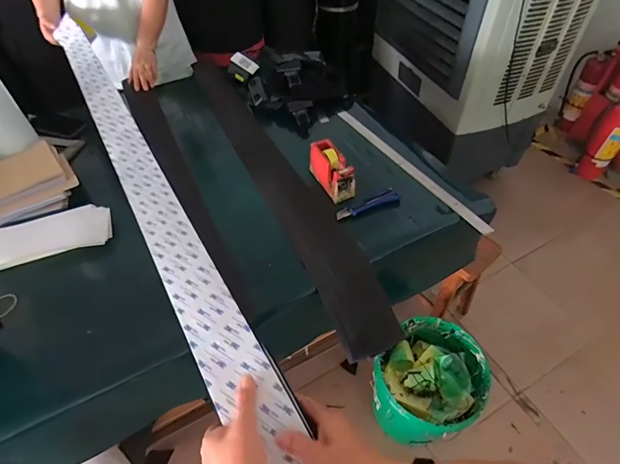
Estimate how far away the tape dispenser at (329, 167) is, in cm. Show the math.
Edges: (311, 143), (352, 197)
True span ≈ 15.5 cm
Apparent span = √((352 - 311)² + (197 - 143)²) = 68 px
Focal length ≈ 380 px
Depth = focal length × true span / apparent span = 380 × 15.5 / 68 = 86.6 cm
